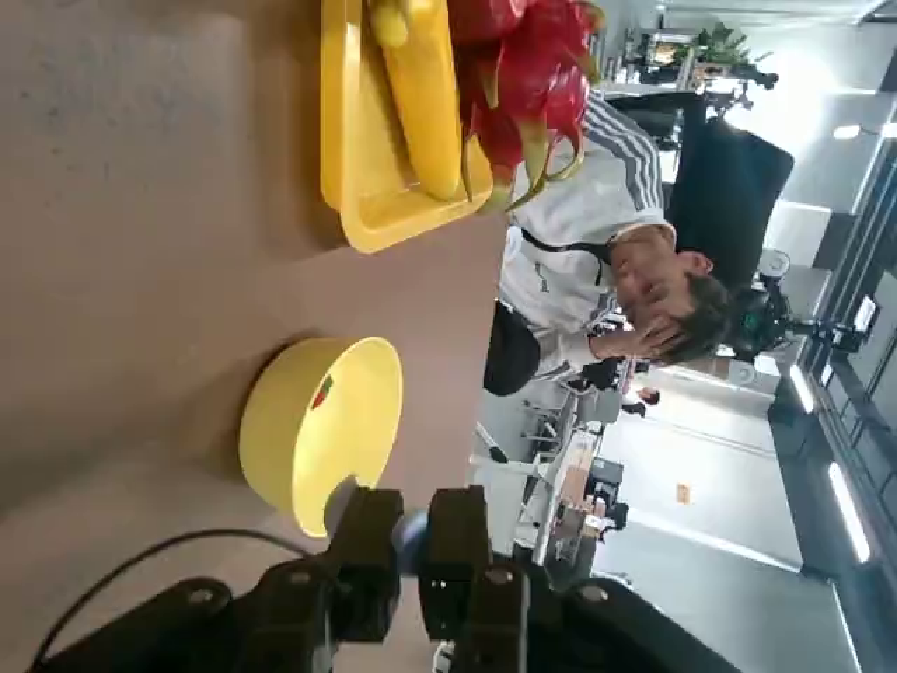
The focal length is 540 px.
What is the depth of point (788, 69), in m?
5.208
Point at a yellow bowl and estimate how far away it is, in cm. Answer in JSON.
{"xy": [323, 412], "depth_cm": 35.6}
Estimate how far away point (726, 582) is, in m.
5.320
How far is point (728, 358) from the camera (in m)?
2.088
